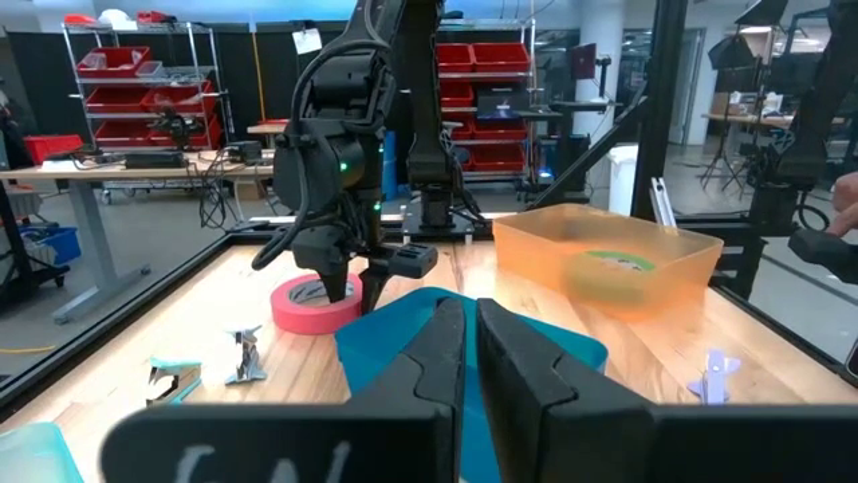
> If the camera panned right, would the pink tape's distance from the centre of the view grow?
Yes
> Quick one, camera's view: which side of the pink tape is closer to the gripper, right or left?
Right
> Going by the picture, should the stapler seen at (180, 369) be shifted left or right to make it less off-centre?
Right
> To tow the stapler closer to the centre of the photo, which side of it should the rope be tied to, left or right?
Right
